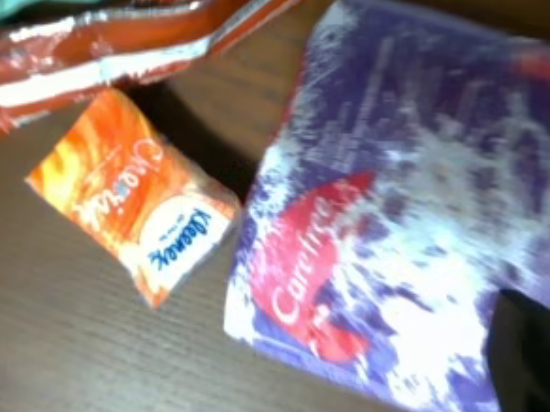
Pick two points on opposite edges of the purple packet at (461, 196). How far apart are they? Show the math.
Physical span ~ 12.1 cm
Endpoints: (400, 404), (509, 37)
Span in the image = sqrt((509 - 400)**2 + (404 - 37)**2) = 383 px
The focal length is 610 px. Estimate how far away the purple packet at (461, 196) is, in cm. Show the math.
Depth = focal length * physical span / span in the image = 610 * 12.1 / 383 = 19.3 cm
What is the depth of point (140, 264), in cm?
22.4
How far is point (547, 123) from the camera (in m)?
0.183
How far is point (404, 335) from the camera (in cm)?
18.3
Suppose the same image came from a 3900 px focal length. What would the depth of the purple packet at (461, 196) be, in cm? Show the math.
Depth = focal length * physical span / span in the image = 3900 * 12.1 / 383 = 123.2 cm
